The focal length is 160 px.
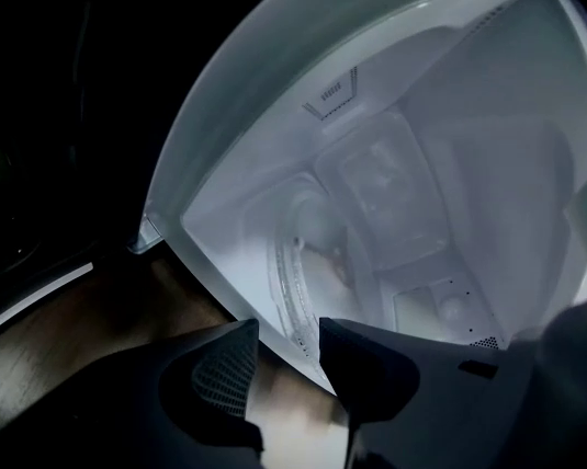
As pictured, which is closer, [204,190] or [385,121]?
[204,190]

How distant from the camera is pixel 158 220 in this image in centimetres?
7.2

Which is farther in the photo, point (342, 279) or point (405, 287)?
point (405, 287)

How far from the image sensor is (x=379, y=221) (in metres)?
0.30

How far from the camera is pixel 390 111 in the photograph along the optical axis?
0.654 feet

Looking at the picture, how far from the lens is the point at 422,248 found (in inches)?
11.02

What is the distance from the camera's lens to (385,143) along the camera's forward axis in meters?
0.23

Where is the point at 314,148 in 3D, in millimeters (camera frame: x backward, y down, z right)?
(-244, -135, 33)

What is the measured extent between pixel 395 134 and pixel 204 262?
0.31 meters

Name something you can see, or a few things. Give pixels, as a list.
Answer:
- glass turntable plate (316, 258)

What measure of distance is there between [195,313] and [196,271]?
0.121 ft

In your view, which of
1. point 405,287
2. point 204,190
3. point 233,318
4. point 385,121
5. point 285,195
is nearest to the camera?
point 204,190

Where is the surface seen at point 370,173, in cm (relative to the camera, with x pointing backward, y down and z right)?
(-27.1, -10.8, 13.5)

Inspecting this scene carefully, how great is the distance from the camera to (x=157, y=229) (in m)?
0.08

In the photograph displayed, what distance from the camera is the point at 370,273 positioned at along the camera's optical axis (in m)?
0.33

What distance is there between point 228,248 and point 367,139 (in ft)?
0.91

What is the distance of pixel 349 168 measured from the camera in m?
0.28

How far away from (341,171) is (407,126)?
0.13 meters
